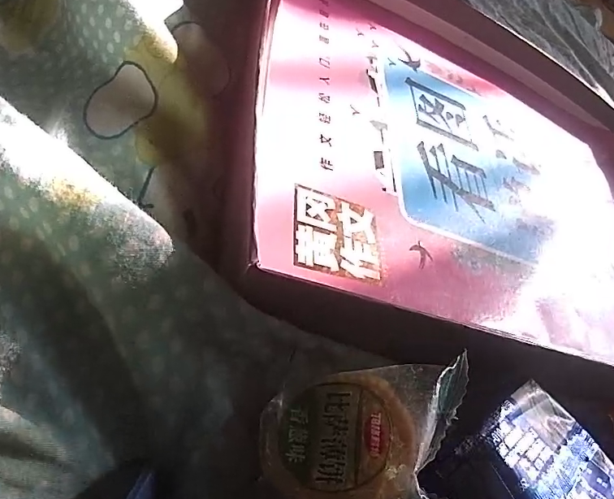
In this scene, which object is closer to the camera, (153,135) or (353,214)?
(153,135)

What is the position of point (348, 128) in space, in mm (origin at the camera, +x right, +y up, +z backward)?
(16, 49, -197)

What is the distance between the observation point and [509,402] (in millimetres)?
126

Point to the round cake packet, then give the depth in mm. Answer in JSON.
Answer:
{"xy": [341, 455], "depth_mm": 96}

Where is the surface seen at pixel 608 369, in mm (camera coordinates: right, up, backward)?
(105, -38, -148)

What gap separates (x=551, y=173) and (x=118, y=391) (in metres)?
0.255

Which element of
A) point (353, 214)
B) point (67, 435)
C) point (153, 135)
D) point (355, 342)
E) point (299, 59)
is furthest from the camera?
point (299, 59)

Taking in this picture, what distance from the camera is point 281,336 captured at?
11.5 centimetres

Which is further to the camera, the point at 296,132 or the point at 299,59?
the point at 299,59

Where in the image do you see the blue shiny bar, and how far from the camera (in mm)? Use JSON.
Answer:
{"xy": [563, 470], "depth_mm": 117}

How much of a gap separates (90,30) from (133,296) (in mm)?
110

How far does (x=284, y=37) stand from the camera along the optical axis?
8.23 inches

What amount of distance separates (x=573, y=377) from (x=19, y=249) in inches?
6.60

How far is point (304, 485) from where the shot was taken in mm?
95

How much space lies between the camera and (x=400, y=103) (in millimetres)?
226

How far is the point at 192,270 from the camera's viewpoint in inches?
4.34

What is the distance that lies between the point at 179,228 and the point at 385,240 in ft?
0.237

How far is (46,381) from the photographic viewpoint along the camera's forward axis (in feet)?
0.304

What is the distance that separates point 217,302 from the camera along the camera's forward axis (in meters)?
0.111
